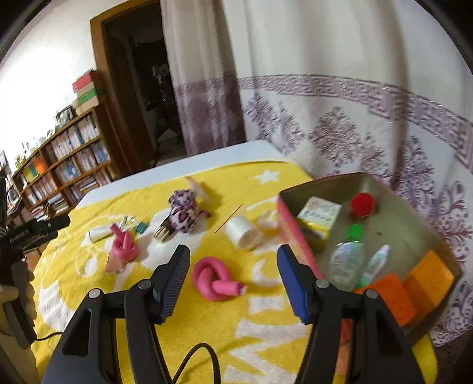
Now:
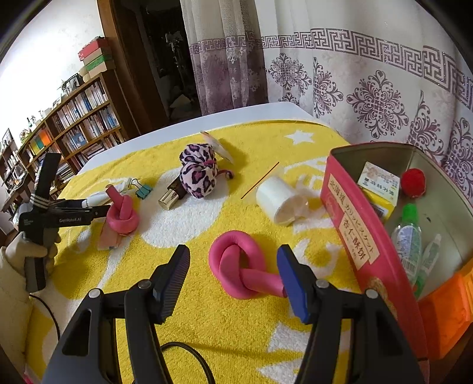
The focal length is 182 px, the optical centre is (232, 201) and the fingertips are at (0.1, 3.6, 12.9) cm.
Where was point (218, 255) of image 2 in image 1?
[197, 274]
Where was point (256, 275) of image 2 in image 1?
[225, 285]
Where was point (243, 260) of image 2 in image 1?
[215, 276]
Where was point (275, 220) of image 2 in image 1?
[239, 248]
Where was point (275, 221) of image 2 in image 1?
[239, 248]
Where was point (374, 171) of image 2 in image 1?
[316, 203]
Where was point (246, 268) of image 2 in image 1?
[218, 282]
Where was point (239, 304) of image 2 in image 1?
[214, 305]
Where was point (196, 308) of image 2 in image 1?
[184, 310]
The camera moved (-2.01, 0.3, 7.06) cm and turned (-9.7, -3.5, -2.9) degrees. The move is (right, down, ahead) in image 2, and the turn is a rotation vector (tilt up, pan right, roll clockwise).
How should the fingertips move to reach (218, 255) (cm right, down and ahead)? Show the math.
In image 1: (197, 274)
Lens distortion: too large to triangulate
Depth by eye ≈ 15.1 cm
Right of the camera ≈ -1.3 cm
Down from the camera ≈ 4.7 cm
From the fingertips = (right, down, depth) - fingertips = (-1.3, 4.7, 15.1) - (0.1, 3.6, 12.9) = (-1.4, 1.1, 2.2) cm
Between the fingers? no
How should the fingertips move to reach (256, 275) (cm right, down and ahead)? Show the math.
In image 1: (225, 285)
Lens distortion: too large to triangulate
Depth by eye ≈ 12.6 cm
Right of the camera ≈ 1.7 cm
Down from the camera ≈ 5.4 cm
From the fingertips = (right, down, depth) - fingertips = (1.7, 5.4, 12.6) - (0.1, 3.6, 12.9) = (1.6, 1.8, -0.3) cm
Between the fingers? maybe
